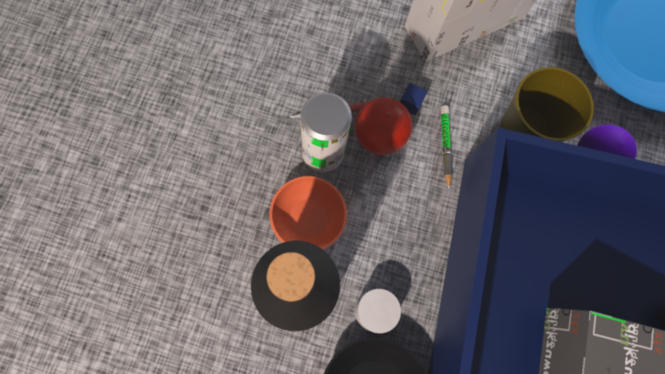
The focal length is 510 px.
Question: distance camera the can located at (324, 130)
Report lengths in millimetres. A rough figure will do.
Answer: 520 mm

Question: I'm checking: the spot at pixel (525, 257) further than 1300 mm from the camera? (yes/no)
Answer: No

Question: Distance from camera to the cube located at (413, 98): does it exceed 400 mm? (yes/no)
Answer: Yes

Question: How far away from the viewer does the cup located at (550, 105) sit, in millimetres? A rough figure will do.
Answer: 655 mm

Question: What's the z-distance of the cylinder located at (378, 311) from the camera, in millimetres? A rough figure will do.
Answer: 570 mm

